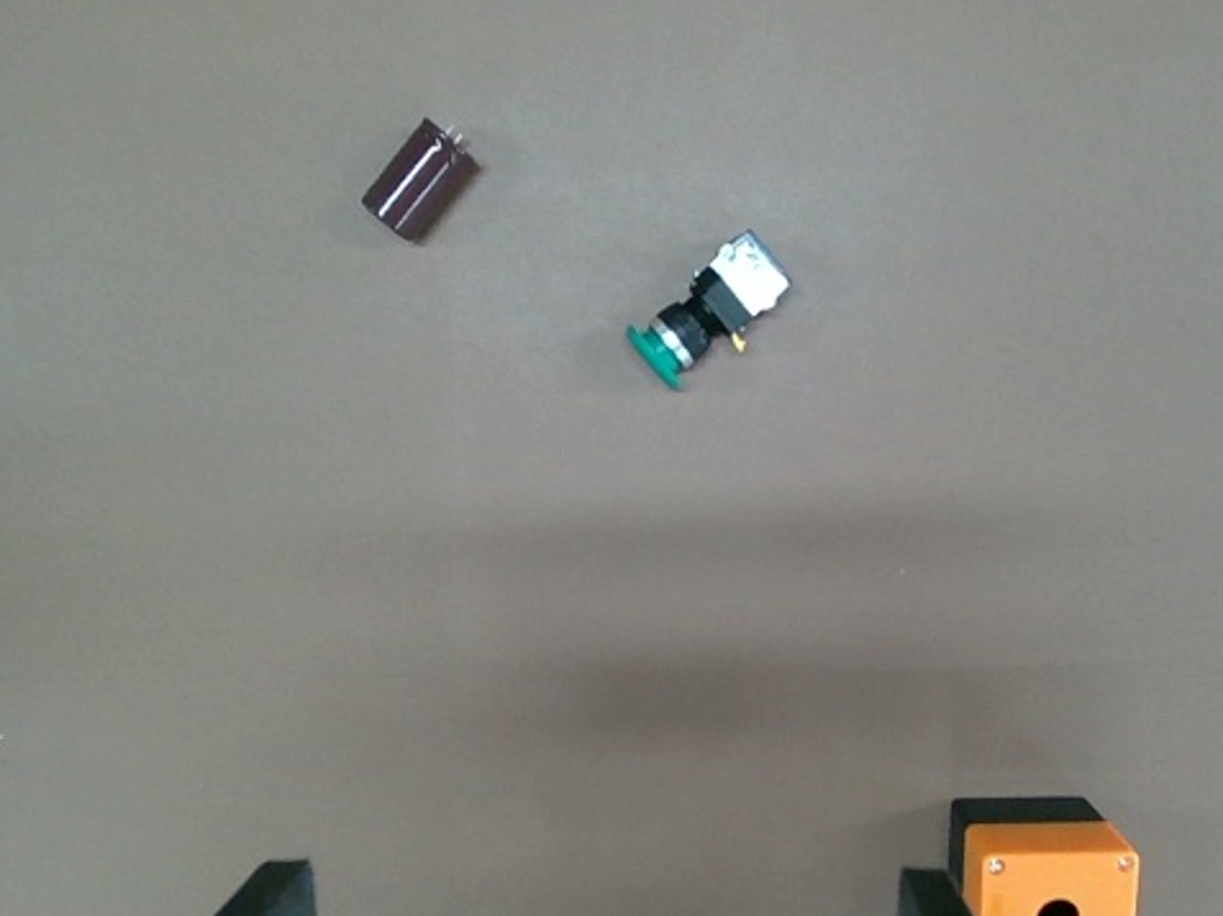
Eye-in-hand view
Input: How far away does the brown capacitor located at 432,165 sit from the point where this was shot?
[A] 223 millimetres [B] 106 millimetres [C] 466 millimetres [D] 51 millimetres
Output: C
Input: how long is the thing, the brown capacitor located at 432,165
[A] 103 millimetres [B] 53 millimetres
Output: B
